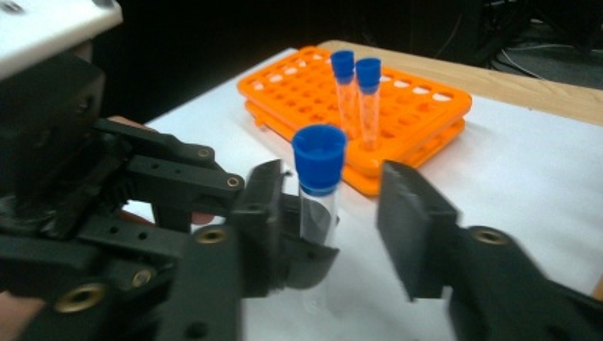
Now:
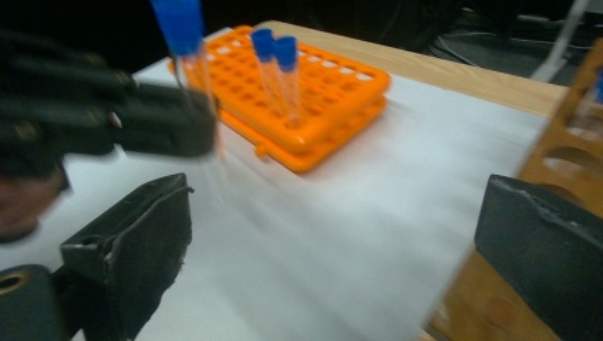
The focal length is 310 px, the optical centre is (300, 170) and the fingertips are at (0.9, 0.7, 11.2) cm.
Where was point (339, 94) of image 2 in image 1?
[414, 115]
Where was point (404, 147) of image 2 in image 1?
[487, 172]
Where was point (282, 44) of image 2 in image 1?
[365, 66]
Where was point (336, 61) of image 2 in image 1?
[409, 81]
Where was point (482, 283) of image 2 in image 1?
out of view
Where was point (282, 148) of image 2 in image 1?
[354, 170]
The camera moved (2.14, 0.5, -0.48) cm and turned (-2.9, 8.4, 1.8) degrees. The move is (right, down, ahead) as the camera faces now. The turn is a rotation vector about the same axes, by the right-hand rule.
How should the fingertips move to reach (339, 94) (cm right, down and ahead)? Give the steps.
Match in image 1: (414, 115)
Lens distortion: small
Corrected for the turn = (414, 115) rotated by (2.9, -8.4, -1.8) degrees = (364, 98)
Shift in x = 364 - 339 = 25 px
Pixels from centre = 364 - 300 = 64 px
Depth = (focal length * move right - pixels from centre * move ahead) / shift = (310 * 2.14 - 64 * (-0.48)) / 25 = (663.4 - (-30.72)) / 25 = 694.12 / 25 = 27.8 cm
Right of the camera = (x - centre x) * depth / focal length = (339 - 300) * 27.8 / 310 = 3.5 cm
Down from the camera = (y - centre y) * depth / focal length = (94 - 170) * 27.8 / 310 = -6.8 cm
From the fingertips = (right, down, depth) - fingertips = (3.5, -6.8, 27.8) - (0.9, 0.7, 11.2) = (2.6, -7.5, 16.6) cm
Between the fingers? no
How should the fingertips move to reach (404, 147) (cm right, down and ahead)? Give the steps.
Match in image 1: (487, 172)
Lens distortion: small
Corrected for the turn = (487, 172) rotated by (2.9, -8.4, -1.8) degrees = (430, 152)
Shift in x = 430 - 404 = 26 px
Pixels from centre = 430 - 300 = 130 px
Depth = (focal length * move right - pixels from centre * move ahead) / shift = (310 * 2.14 - 130 * (-0.48)) / 26 = (663.4 - (-62.4)) / 26 = 725.8 / 26 = 27.9 cm
Right of the camera = (x - centre x) * depth / focal length = (404 - 300) * 27.9 / 310 = 9.4 cm
Down from the camera = (y - centre y) * depth / focal length = (147 - 170) * 27.9 / 310 = -2.1 cm
From the fingertips = (right, down, depth) - fingertips = (9.4, -2.1, 27.9) - (0.9, 0.7, 11.2) = (8.5, -2.8, 16.7) cm
Between the fingers? no
